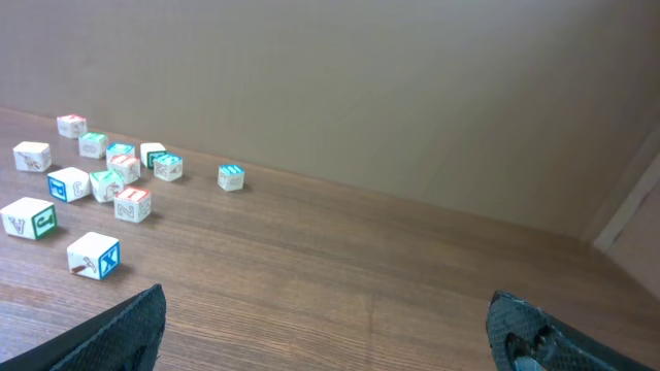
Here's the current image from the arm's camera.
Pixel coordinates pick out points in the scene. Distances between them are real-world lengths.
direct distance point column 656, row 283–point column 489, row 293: 35.3 cm
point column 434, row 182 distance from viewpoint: 64.1 cm
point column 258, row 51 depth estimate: 56.1 cm
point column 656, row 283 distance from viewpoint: 55.0 cm
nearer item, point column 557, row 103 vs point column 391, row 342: Point column 391, row 342
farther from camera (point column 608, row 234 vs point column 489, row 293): Point column 608, row 234
